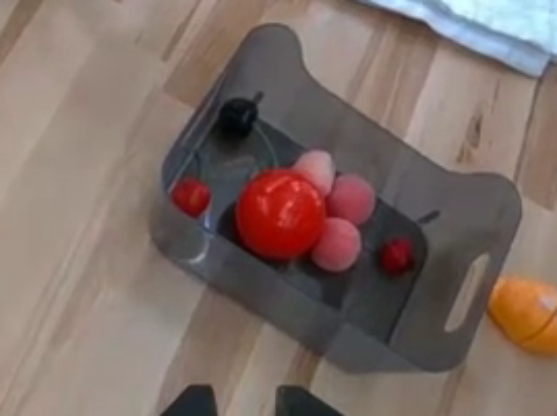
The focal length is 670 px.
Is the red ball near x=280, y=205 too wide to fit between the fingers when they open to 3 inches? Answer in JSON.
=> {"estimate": false}
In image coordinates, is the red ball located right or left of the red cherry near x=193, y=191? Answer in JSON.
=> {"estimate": "right"}
